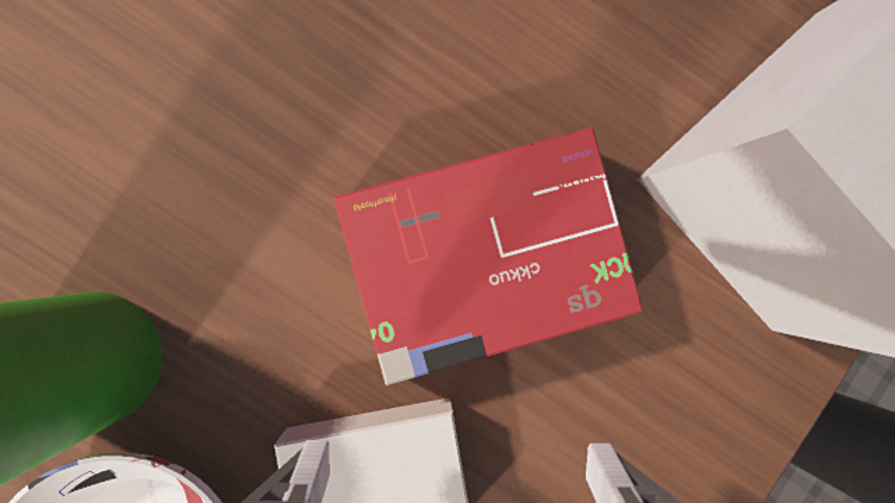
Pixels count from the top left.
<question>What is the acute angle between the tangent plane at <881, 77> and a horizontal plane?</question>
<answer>0 deg</answer>
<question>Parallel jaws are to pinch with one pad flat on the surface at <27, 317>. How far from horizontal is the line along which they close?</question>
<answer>0 deg</answer>
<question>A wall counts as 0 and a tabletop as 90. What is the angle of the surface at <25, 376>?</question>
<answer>0 deg</answer>
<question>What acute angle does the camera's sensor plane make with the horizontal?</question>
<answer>3 deg</answer>
